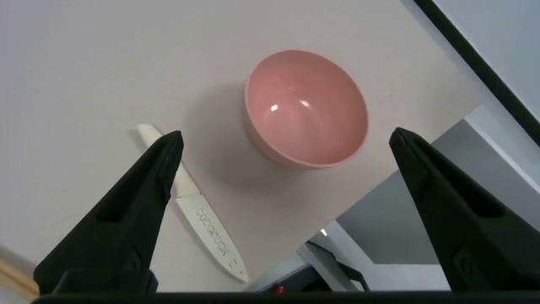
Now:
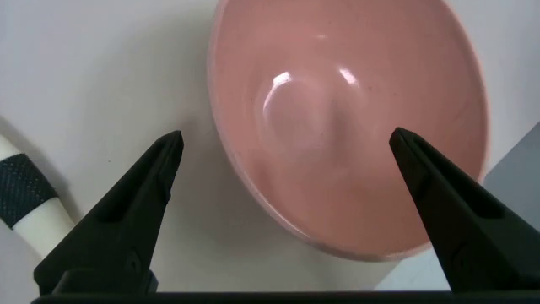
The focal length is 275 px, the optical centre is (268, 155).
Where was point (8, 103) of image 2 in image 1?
[155, 119]
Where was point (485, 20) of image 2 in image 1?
[400, 78]
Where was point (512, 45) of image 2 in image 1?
[421, 91]
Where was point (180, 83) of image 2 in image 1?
[226, 111]
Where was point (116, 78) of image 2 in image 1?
[198, 109]
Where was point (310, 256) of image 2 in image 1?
[295, 197]
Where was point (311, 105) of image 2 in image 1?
[292, 121]
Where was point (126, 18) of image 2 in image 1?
[202, 83]
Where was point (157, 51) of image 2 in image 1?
[216, 97]
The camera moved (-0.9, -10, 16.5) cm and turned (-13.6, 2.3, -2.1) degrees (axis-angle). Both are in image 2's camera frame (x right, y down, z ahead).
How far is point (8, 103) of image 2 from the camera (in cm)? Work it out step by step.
Same point in image 1: (155, 119)
Lens distortion: small
With the camera's turn undone = (155, 119) rotated by (13.6, -2.3, 2.1) degrees = (137, 43)
Shift in x = 137 − 8 = 129 px
Pixels from centre = 137 − 268 = -131 px
Depth = (focal length × move right − pixels from centre × move ahead) / shift = (275 × (-0.9) − (-131) × 16.5) / 129 = (-247.5 − (-2161.5)) / 129 = 1914 / 129 = 14.8 cm
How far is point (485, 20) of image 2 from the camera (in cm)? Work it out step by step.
Same point in image 1: (400, 78)
Lens distortion: small
With the camera's turn undone = (400, 78) rotated by (13.6, -2.3, 2.1) degrees = (403, 9)
Shift in x = 403 − 485 = -82 px
Pixels from centre = 403 − 268 = 135 px
Depth = (focal length × move right − pixels from centre × move ahead) / shift = (275 × (-0.9) − 135 × 16.5) / (-82) = (-247.5 − 2227.5) / (-82) = -2475 / (-82) = 30.2 cm
